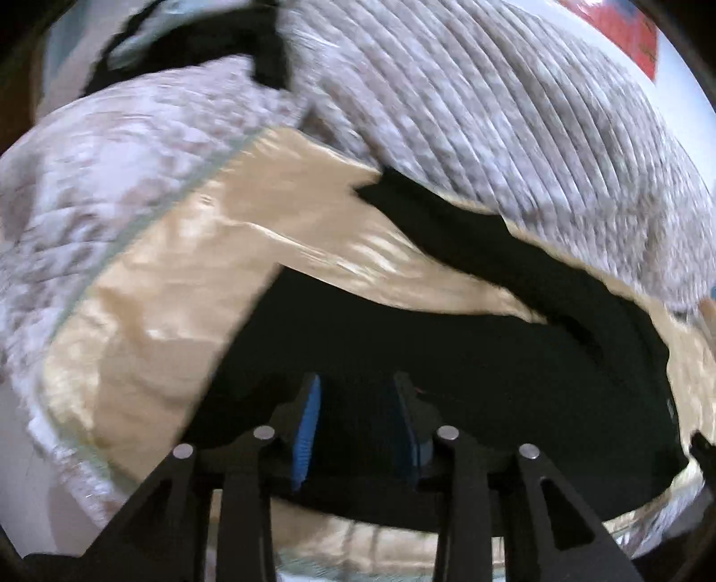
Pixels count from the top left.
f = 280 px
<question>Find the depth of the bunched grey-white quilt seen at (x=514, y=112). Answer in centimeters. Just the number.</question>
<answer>33.3</answer>
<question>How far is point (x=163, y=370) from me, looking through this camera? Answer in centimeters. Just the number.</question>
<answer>13.6</answer>
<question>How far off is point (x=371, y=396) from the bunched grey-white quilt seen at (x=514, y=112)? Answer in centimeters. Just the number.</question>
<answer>51.4</answer>
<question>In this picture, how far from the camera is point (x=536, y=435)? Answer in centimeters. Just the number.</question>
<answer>15.6</answer>
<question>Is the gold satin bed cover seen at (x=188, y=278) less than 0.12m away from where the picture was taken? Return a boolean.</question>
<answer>False</answer>
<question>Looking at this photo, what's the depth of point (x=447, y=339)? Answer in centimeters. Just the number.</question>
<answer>20.6</answer>
